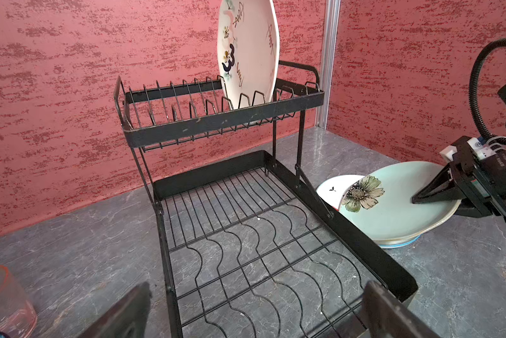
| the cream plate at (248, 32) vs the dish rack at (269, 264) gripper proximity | The dish rack. |
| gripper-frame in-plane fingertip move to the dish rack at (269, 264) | Right: 26 mm, down: 194 mm. |
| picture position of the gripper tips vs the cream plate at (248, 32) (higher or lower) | Lower. |
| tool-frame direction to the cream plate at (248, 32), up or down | Up. |
